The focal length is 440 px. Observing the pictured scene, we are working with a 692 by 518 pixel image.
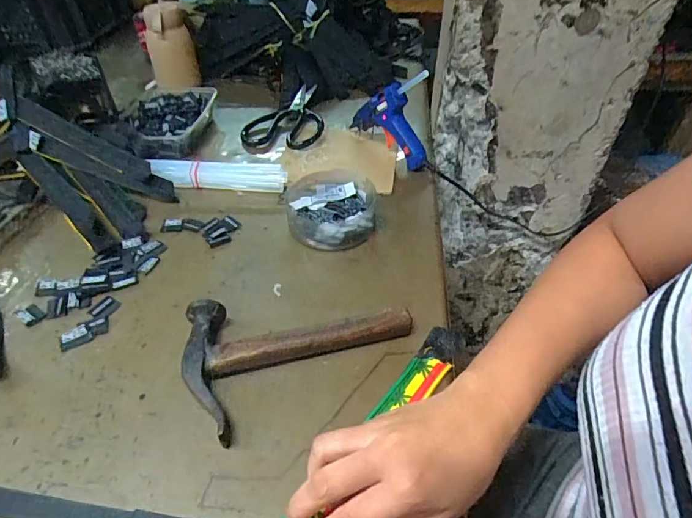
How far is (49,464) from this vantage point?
0.305 metres

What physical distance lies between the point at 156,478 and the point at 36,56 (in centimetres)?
56.0

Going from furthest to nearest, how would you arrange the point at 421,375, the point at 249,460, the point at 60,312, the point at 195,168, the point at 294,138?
the point at 294,138
the point at 195,168
the point at 60,312
the point at 421,375
the point at 249,460

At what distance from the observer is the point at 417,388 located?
0.339 m

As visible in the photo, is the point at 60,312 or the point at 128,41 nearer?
the point at 60,312

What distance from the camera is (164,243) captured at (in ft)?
1.572

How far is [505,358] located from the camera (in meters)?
0.302

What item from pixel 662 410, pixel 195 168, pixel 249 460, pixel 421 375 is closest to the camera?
pixel 662 410

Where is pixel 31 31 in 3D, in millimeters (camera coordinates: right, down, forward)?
(-402, -291, 565)

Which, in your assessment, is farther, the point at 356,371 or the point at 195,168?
the point at 195,168

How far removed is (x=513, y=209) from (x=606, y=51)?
21.2 centimetres

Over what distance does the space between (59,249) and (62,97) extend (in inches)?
9.37

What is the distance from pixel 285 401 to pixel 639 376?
0.230 meters

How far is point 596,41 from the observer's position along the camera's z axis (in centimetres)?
45.6

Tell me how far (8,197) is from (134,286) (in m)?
0.229

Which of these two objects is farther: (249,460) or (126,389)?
(126,389)

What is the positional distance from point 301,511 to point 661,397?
7.39 inches

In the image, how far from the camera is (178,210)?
0.539 m

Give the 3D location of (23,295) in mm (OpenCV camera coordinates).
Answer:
(-308, 35, 421)

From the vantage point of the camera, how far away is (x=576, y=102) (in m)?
0.499

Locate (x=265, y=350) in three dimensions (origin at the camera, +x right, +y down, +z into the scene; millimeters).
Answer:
(-64, 73, 348)

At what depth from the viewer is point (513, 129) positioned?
52.8 cm

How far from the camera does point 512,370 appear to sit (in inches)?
11.65
